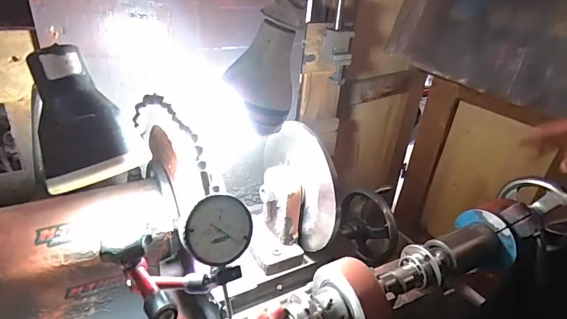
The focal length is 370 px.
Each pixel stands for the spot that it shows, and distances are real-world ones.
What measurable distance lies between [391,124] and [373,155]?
0.14 m

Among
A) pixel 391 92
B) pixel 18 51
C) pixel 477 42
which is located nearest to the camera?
pixel 18 51

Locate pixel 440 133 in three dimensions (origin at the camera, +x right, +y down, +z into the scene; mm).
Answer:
(597, -97, 1427)

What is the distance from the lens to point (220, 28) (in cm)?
65.5

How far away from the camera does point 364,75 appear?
114.7 centimetres

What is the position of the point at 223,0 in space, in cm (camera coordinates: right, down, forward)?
(-10.4, -27.2, 63.8)

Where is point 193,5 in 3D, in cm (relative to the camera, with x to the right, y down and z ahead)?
(-14.9, -25.5, 61.7)

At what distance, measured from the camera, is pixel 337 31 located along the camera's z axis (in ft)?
2.52

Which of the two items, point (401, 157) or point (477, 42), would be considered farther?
point (401, 157)

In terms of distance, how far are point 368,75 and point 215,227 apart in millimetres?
972

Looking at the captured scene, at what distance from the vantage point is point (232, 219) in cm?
29.8

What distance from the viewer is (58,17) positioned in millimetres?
522

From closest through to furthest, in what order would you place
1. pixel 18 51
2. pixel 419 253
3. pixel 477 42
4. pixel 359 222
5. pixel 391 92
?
1. pixel 419 253
2. pixel 18 51
3. pixel 359 222
4. pixel 477 42
5. pixel 391 92

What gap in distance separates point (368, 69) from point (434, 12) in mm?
239

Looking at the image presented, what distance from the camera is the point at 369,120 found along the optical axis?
1.30 metres

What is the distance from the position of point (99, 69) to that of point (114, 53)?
34 mm

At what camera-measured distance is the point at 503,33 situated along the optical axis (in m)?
1.07

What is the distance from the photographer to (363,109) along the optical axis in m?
1.23

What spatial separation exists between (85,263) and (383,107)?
113.0 centimetres

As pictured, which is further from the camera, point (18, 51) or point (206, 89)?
point (206, 89)

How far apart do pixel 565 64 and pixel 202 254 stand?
3.544 ft

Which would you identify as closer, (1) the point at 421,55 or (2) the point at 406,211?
(1) the point at 421,55

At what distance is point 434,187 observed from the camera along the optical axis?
148.7 cm
